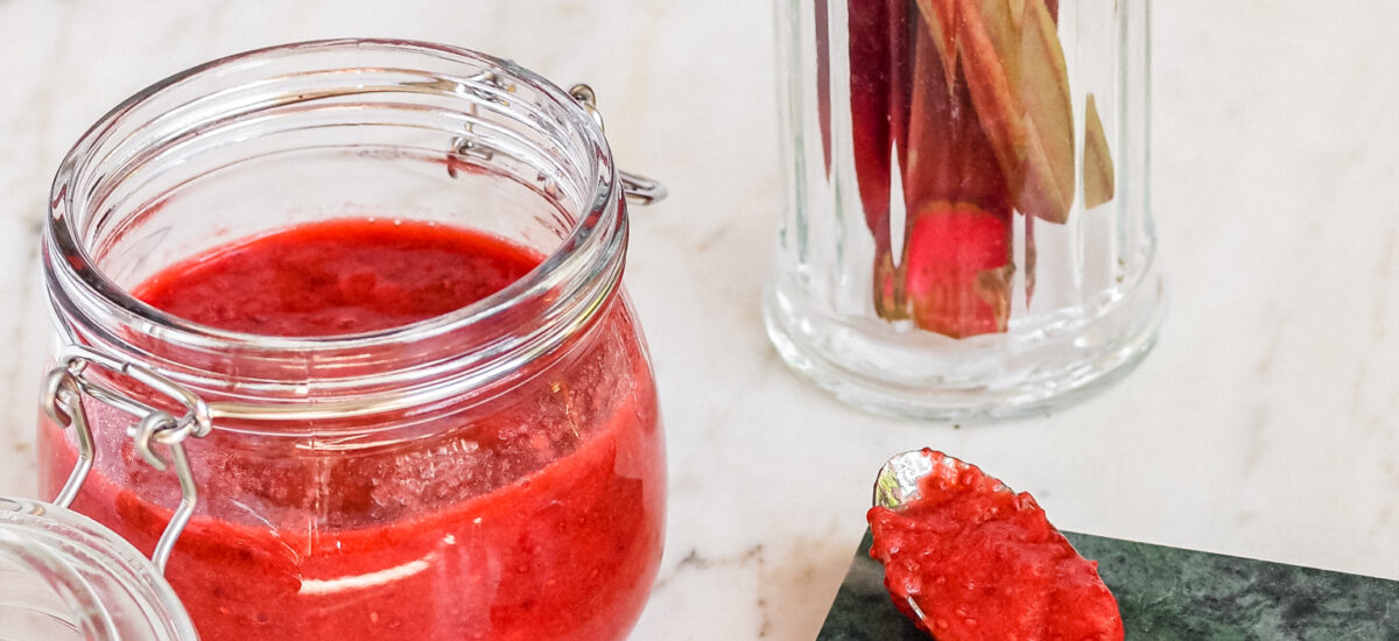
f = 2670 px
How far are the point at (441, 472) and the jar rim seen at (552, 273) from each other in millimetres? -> Roughly 39 millimetres
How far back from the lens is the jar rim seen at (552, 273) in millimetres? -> Roughly 444 millimetres
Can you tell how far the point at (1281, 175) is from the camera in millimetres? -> Roughly 632 millimetres
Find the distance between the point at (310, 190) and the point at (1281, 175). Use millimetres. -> Roughly 241 millimetres
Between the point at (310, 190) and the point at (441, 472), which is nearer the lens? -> The point at (441, 472)
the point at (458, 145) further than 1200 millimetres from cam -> No
